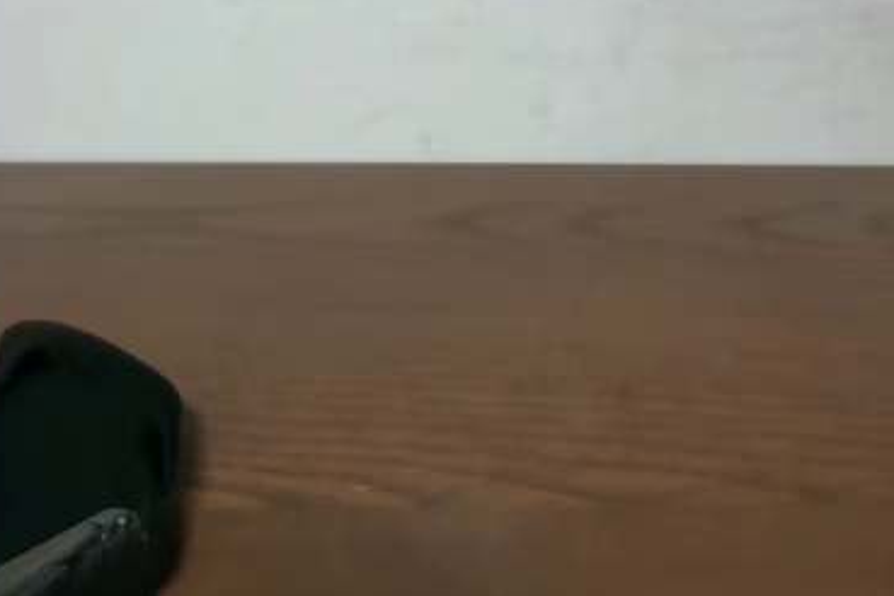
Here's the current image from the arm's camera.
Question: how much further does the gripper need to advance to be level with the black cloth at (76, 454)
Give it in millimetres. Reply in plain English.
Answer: The approach-axis offset between the TCP and the black cloth at (76, 454) is 155 millimetres.

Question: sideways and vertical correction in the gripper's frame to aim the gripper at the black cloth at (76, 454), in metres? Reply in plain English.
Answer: Aligning the claw with the black cloth at (76, 454) in the tool frame takes 0.16 metres to the left and 0.11 metres down.

